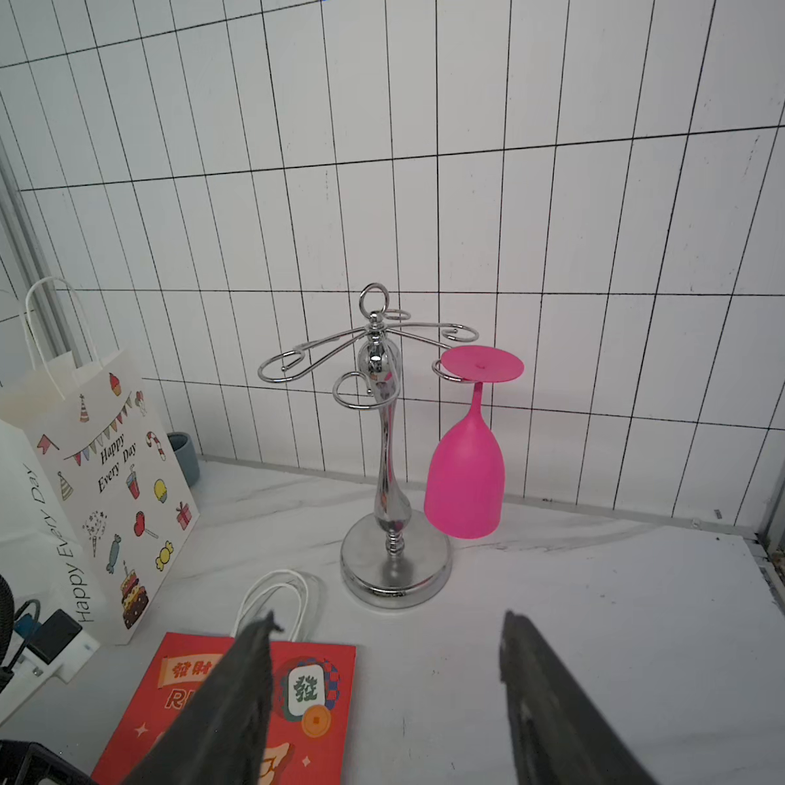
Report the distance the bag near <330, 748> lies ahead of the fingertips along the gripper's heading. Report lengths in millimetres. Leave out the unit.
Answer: 156
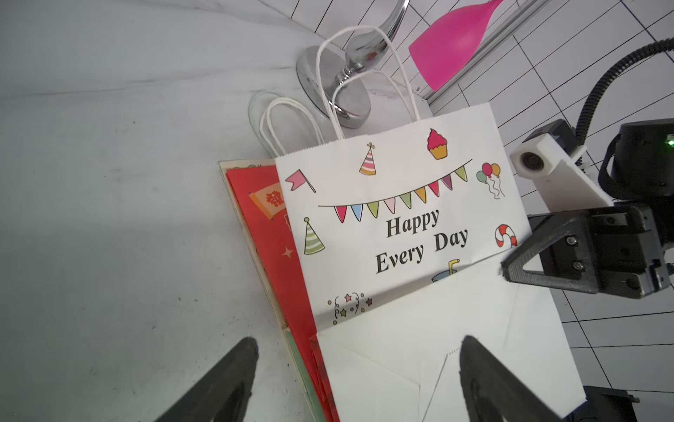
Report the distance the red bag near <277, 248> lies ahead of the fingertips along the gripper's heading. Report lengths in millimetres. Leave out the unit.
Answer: 129
